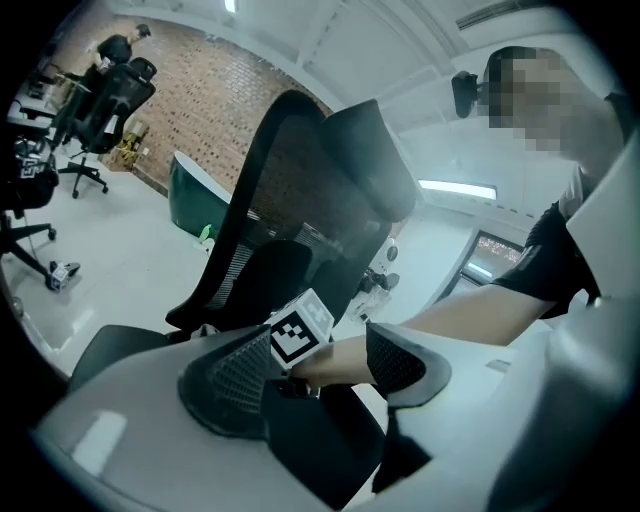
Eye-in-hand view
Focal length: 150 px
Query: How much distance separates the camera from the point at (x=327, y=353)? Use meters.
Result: 0.195
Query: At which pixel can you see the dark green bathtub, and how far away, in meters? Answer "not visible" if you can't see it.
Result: (x=195, y=190), 1.168 metres
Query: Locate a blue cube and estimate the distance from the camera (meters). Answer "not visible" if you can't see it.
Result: not visible
